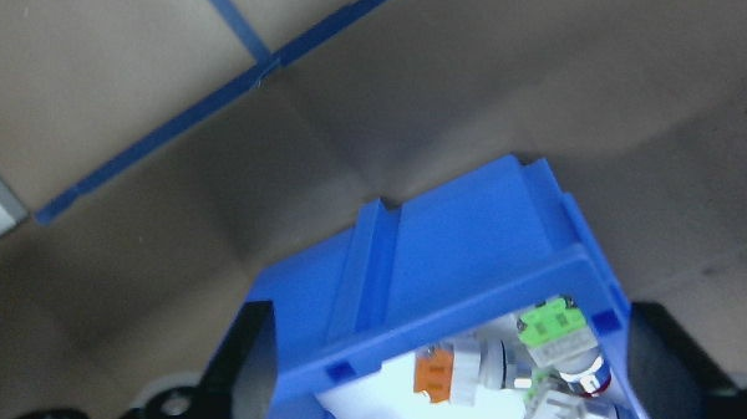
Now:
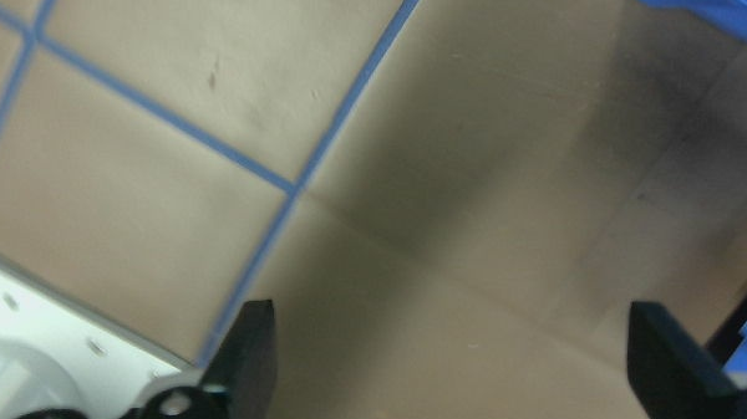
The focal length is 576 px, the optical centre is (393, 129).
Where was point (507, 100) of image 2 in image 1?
[603, 90]
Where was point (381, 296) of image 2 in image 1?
hidden
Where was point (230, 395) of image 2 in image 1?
on the gripper
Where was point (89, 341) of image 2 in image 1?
out of view
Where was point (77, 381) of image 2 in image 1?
out of view
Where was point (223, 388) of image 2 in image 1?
on the gripper
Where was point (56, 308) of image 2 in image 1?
out of view
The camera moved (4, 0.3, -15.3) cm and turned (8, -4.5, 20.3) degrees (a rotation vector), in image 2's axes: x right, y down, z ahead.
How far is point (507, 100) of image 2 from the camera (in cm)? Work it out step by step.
In image 1: (603, 90)
Lens distortion: small
Corrected for the turn = (603, 90) rotated by (-8, 4.5, -20.3) degrees = (640, 89)
Shift in x = 640 - 507 = 133 px
Pixels from centre = 640 - 393 = 247 px
Depth = (focal length * move right - pixels from centre * move ahead) / shift = (576 * 4 - 247 * (-15.3)) / 133 = (2304 - (-3779.1)) / 133 = 6083.1 / 133 = 45.7 cm
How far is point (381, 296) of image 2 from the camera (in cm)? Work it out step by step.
In image 1: hidden, so can't triangulate
Depth by eye ~ 49.9 cm
